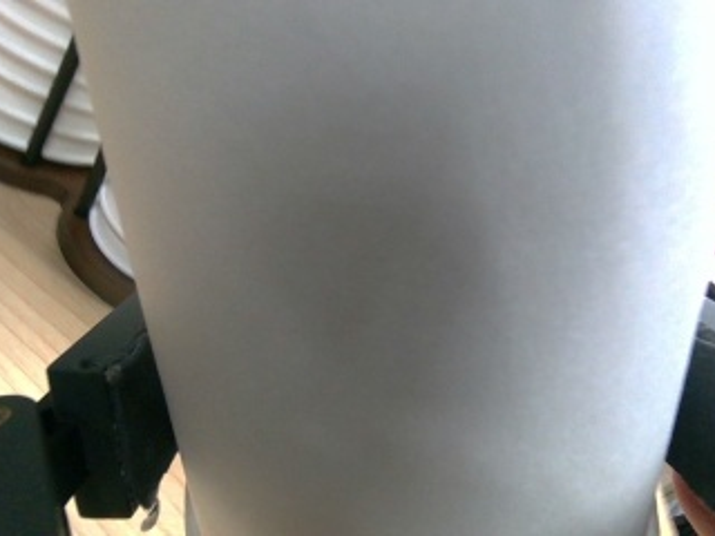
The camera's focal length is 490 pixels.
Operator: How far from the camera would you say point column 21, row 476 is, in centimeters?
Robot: around 5.1 centimeters
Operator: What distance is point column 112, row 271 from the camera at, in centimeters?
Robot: around 22.2 centimeters
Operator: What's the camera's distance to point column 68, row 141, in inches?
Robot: around 9.6 inches
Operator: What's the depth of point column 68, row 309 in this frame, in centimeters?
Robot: around 20.7 centimeters
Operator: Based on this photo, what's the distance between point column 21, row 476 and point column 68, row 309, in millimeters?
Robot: around 179 millimeters
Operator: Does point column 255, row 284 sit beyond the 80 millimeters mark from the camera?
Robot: no
